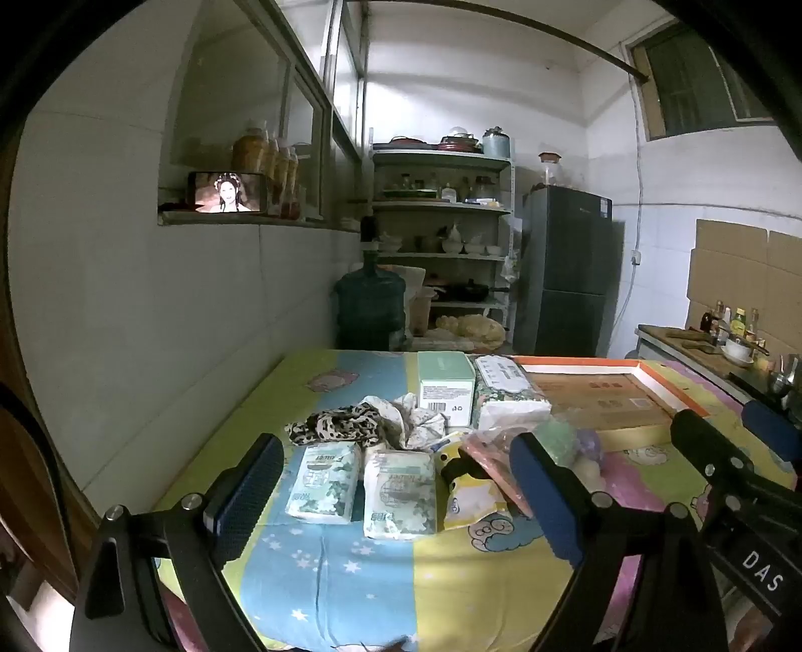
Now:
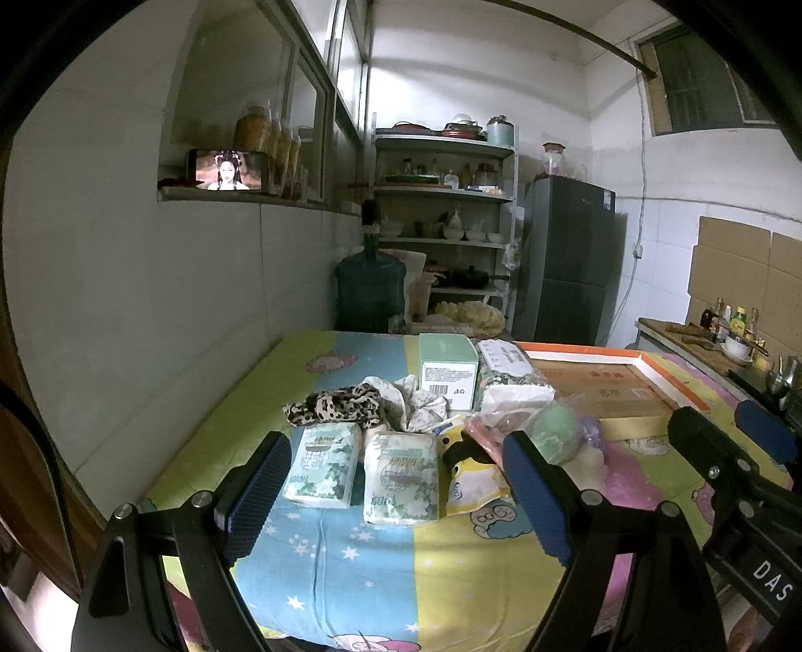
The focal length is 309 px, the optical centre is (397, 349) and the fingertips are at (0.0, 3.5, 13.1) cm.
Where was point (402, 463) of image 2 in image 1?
[400, 480]
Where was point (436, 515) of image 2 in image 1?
[434, 529]
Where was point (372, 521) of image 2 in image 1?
[372, 536]
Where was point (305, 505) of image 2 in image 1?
[307, 521]
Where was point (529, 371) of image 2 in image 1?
[525, 387]
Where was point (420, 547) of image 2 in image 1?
[419, 560]
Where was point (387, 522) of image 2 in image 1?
[386, 537]
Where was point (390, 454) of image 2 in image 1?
[389, 472]
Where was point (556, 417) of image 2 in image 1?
[553, 432]
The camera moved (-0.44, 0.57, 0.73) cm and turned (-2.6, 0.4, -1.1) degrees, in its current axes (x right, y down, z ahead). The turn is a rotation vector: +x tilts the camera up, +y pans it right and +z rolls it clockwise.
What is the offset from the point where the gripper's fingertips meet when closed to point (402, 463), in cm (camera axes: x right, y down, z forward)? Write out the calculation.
Same point in image 1: (400, 480)
Lens distortion: small
Corrected for the turn = (400, 480) rotated by (2.6, -0.4, 1.1) degrees = (395, 464)
Disparity in x = 395 − 402 = -7 px, too small to triangulate
Depth ≈ 22.5 cm
Right of the camera ≈ 0.3 cm
Down from the camera ≈ 8.7 cm
From the fingertips = (right, down, depth) − fingertips = (0.3, 8.7, 22.5) − (0.0, 3.5, 13.1) = (0.3, 5.2, 9.4) cm
Between the fingers? no
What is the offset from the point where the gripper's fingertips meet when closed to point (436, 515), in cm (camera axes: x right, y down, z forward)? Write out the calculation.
Same point in image 1: (434, 529)
Lens distortion: too large to triangulate
Depth ≈ 19.9 cm
Right of the camera ≈ 2.8 cm
Down from the camera ≈ 12.0 cm
From the fingertips = (right, down, depth) − fingertips = (2.8, 12.0, 19.9) − (0.0, 3.5, 13.1) = (2.8, 8.5, 6.8) cm
Between the fingers? no
